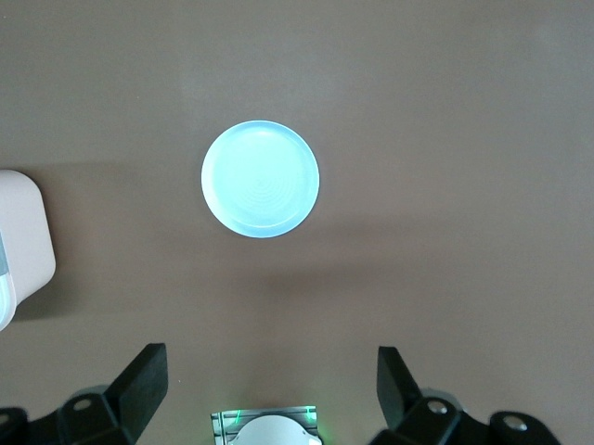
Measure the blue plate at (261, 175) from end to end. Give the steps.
True size ≈ 18.5 cm
Endpoints: (260, 120), (260, 237)
Apparent size = 237 − 120 = 117 px
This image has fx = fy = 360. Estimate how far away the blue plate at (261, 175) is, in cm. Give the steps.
Depth = focal length × true size / apparent size = 360 × 18.5 / 117 = 56.9 cm
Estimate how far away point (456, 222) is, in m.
0.610
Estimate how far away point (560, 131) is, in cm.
58.2
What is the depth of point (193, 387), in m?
0.661
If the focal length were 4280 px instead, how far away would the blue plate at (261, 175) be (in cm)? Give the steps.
Depth = focal length × true size / apparent size = 4280 × 18.5 / 117 = 676.8 cm
